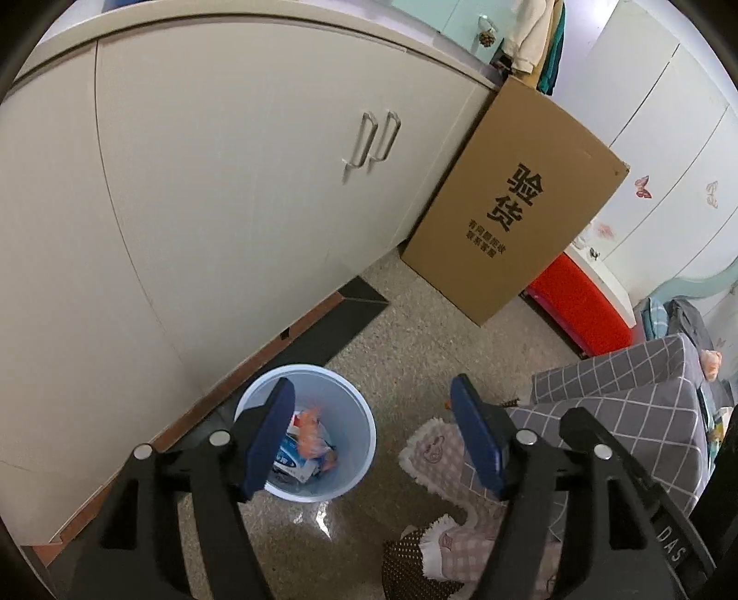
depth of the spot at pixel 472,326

109 centimetres

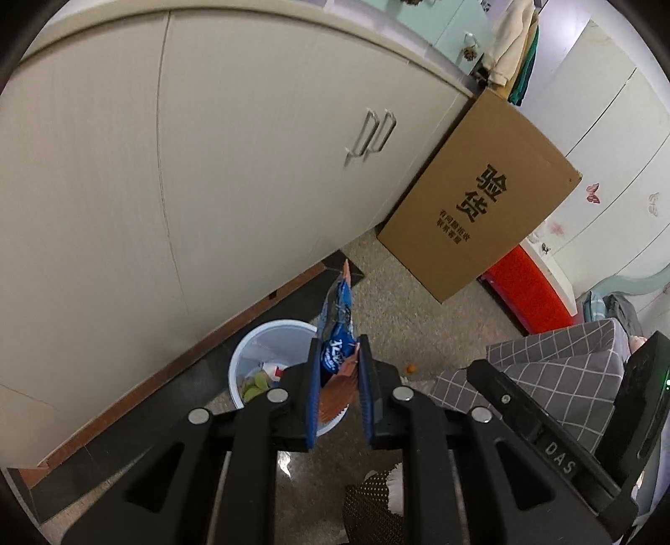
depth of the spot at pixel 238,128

23 centimetres

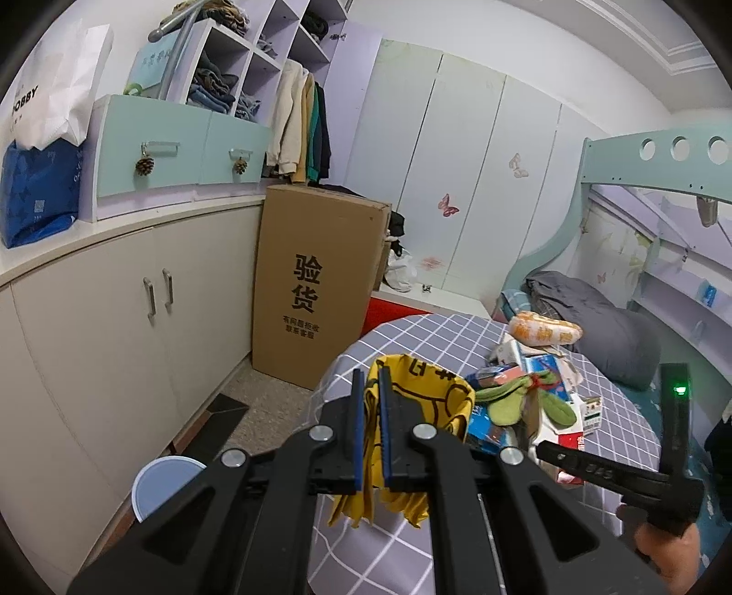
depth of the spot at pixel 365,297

104 centimetres

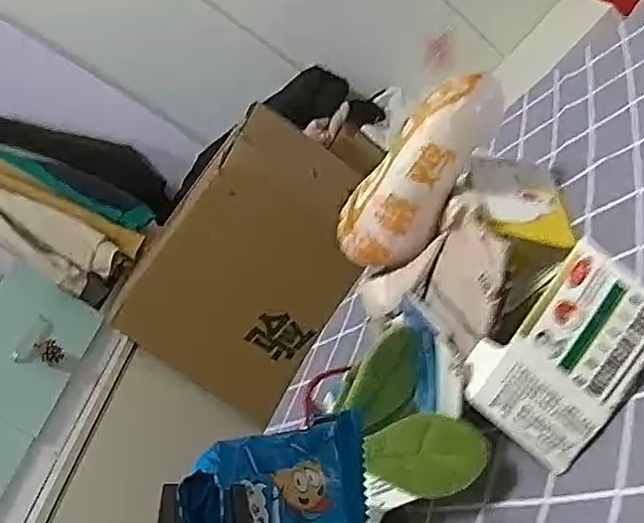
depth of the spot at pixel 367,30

153 centimetres

